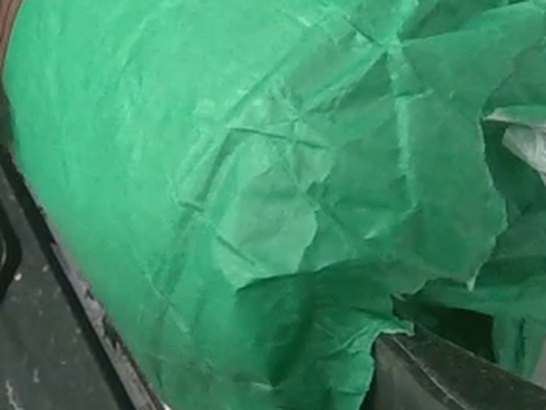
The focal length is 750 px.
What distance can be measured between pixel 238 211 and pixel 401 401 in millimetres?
33

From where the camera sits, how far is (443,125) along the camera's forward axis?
0.108m

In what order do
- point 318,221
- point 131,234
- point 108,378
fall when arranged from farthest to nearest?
1. point 108,378
2. point 131,234
3. point 318,221

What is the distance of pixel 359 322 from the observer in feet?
0.383

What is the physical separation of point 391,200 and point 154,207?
1.46 inches

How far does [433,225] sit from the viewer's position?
4.33 inches

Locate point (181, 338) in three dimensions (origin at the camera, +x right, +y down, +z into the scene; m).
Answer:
(-0.015, 0.021, 0.120)

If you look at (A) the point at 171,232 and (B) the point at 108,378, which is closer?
(A) the point at 171,232

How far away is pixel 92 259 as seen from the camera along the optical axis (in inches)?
5.57

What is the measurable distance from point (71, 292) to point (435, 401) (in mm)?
283

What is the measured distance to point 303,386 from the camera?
0.116 m

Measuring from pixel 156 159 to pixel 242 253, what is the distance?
23 millimetres

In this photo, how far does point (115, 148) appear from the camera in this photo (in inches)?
4.99

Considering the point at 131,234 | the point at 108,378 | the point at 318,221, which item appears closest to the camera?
the point at 318,221

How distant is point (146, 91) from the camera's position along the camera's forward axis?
0.401 feet

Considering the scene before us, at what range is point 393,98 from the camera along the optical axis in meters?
0.106

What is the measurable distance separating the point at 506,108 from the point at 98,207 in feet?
0.228

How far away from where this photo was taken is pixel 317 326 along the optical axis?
11.5 centimetres

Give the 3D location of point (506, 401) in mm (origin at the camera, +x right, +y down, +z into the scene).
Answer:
(25, 22, 87)

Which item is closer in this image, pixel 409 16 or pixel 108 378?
pixel 409 16

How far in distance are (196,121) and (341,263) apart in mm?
30

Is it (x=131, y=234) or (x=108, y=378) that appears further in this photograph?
(x=108, y=378)

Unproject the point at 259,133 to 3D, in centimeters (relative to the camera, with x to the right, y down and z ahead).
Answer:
(-0.2, -1.0, 10.6)
